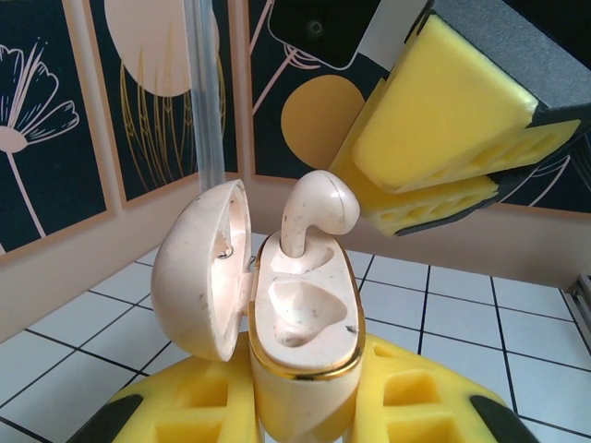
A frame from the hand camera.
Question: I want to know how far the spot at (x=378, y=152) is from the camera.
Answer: 8.7 cm.

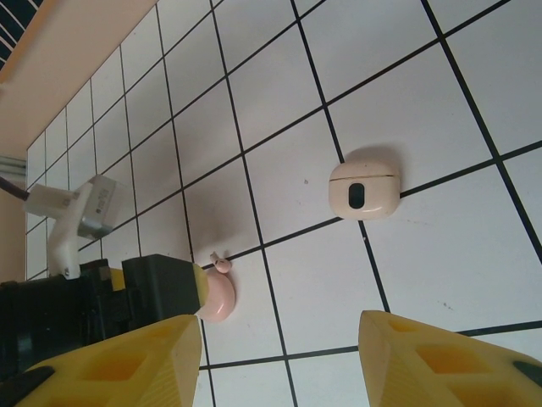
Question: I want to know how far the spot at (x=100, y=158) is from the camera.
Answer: 54.0 cm.

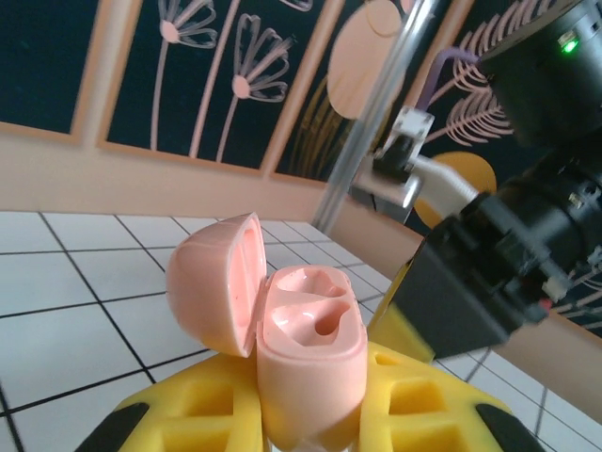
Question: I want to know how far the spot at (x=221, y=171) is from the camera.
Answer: 68.1 cm.

